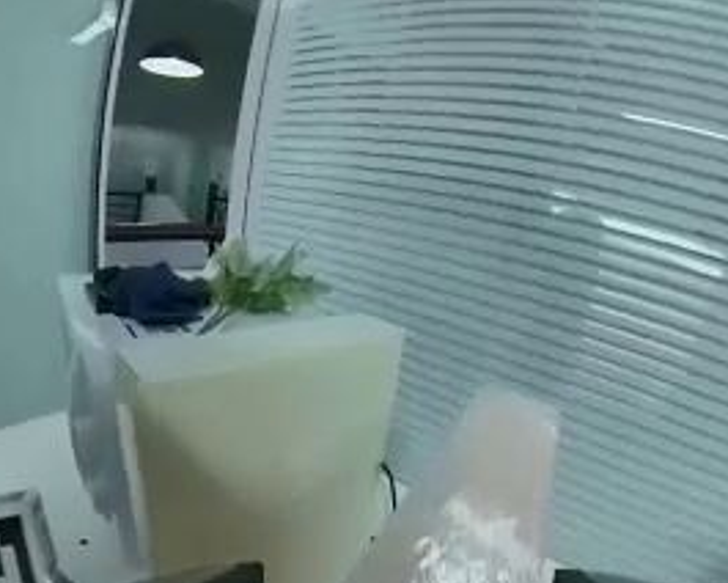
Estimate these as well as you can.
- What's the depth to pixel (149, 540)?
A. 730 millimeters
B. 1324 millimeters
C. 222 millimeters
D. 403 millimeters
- C. 222 millimeters
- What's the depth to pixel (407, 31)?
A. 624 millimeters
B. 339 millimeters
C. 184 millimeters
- A. 624 millimeters
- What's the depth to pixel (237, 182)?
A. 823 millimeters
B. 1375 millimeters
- A. 823 millimeters
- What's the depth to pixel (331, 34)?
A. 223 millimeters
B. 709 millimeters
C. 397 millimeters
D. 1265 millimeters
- B. 709 millimeters
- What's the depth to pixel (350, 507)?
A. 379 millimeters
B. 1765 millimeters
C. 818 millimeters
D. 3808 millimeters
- A. 379 millimeters
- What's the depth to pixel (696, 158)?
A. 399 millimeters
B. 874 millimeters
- A. 399 millimeters
